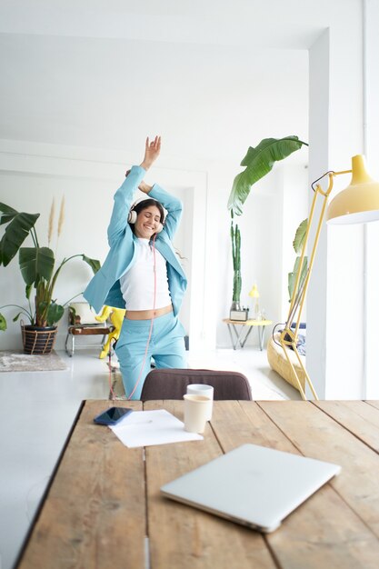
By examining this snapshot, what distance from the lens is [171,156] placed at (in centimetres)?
649

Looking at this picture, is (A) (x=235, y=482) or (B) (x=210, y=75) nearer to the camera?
(A) (x=235, y=482)

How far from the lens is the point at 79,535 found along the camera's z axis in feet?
2.12

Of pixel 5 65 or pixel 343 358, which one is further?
pixel 5 65

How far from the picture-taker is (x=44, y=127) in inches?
217

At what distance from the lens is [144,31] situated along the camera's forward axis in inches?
102

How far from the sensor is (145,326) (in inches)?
94.0

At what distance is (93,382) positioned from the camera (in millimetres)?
4465

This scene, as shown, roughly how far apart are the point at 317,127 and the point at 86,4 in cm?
144

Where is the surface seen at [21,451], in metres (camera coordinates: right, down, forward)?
(-0.97, 0.97, 2.61)

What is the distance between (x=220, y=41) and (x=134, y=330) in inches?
69.7

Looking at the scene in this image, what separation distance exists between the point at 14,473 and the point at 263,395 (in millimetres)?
2444

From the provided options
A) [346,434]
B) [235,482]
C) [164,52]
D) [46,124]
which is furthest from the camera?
[46,124]

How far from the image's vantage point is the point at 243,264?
739 cm

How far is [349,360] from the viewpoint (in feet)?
7.98

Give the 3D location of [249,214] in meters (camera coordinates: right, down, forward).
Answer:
(0.99, -1.17, 7.45)

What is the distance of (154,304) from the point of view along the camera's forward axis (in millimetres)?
2412

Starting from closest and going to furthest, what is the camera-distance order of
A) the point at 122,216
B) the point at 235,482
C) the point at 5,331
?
1. the point at 235,482
2. the point at 122,216
3. the point at 5,331

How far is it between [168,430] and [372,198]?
37.3 inches

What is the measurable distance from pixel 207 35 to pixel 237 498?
103 inches

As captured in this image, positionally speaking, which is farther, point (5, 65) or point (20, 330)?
point (20, 330)

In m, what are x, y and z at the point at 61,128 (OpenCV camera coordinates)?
(-1.57, -1.91, 5.53)

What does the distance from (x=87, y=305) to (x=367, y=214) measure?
5.08 m
